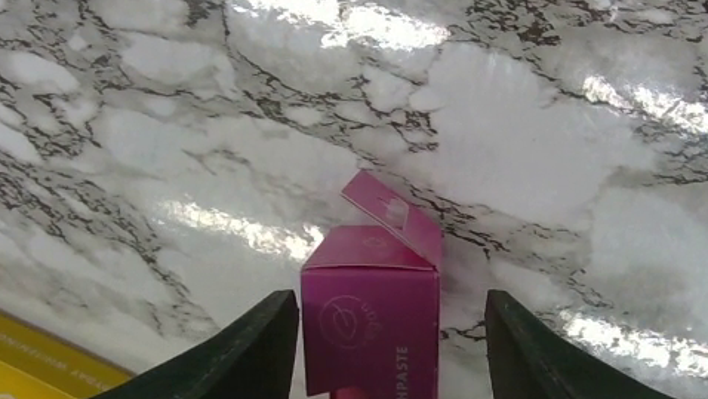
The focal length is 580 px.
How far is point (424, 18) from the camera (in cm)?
15.3
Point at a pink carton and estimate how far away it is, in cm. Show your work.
Location: (371, 276)
Endpoints: (307, 376), (436, 376)
Apparent span = 436 - 307 = 129 px
Real span ≈ 3.0 cm
Distance = focal length * real span / apparent span = 580 * 3.0 / 129 = 13.5 cm
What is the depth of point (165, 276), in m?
0.178
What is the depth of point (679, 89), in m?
0.152
